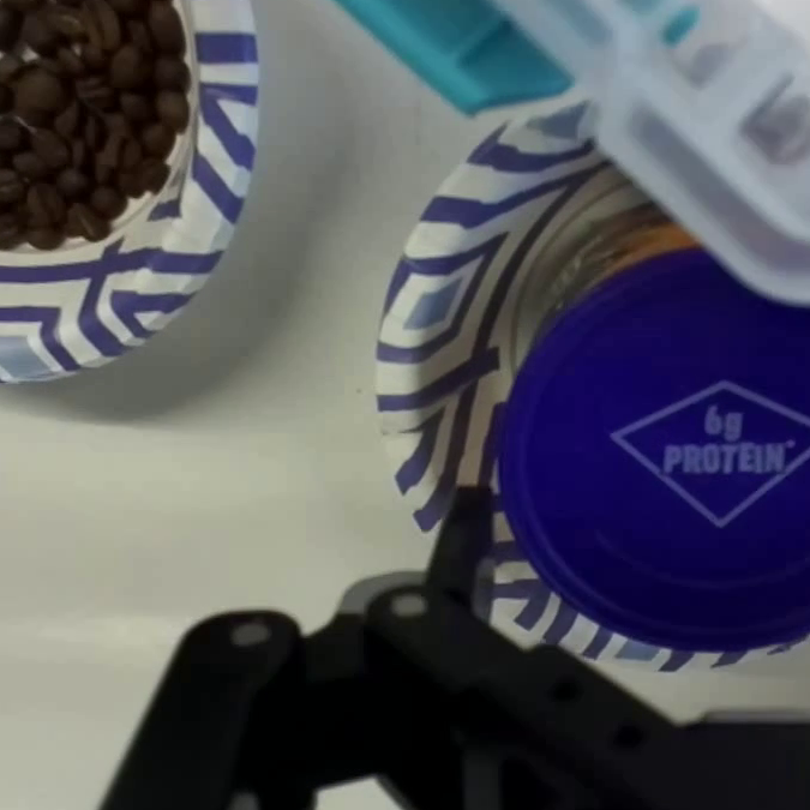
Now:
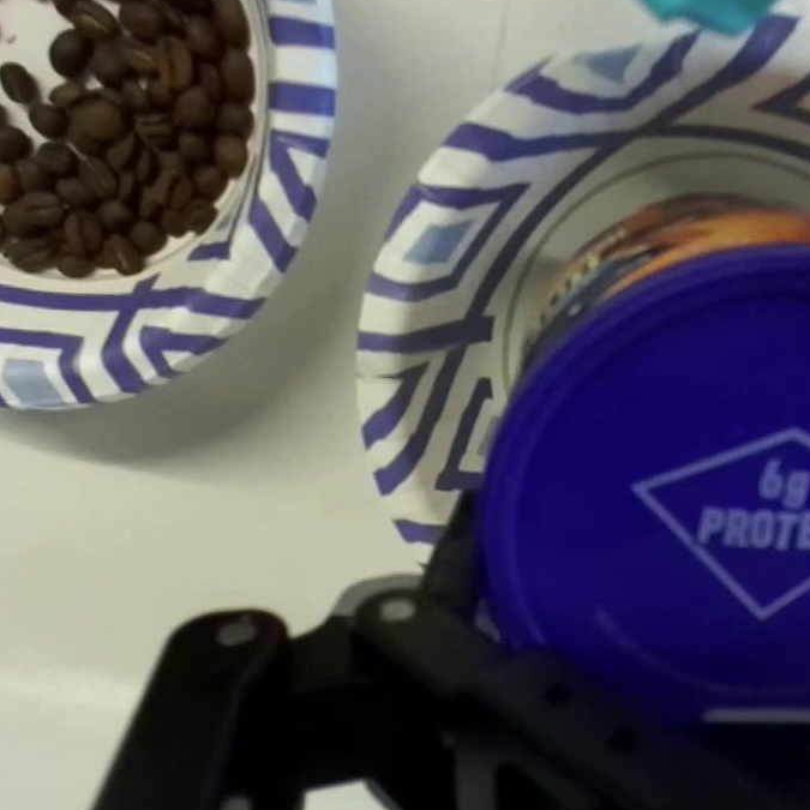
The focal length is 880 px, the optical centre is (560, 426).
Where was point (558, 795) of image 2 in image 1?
on the gripper
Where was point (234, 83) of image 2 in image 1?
[163, 36]
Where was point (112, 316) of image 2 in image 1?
[84, 284]
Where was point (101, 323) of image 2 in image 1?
[74, 292]
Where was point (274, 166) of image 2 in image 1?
[207, 119]
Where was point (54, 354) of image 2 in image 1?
[35, 327]
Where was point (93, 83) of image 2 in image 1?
[28, 54]
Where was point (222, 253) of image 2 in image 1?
[174, 211]
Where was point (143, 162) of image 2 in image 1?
[90, 127]
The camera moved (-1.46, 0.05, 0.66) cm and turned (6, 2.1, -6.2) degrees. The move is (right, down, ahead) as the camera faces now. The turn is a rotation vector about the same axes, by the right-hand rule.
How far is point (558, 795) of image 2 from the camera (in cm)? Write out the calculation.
In image 1: it moves with the camera, so can't triangulate
Estimated depth ≈ 8.2 cm
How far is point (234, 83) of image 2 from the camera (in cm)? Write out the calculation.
In image 1: (163, 36)
Lens distortion: small
With the camera's turn undone = (163, 36) rotated by (-6, -2.1, 6.2) degrees = (180, 96)
Disparity in x = 180 - 234 = -54 px
Pixels from centre = 180 - 560 = -380 px
Depth = (focal length × move right - pixels from centre × move ahead) / disparity = (880 × (-1.46) - (-380) × 0.66) / (-54) = (-1284.8 - (-250.8)) / (-54) = -1034 / (-54) = 19.1 cm
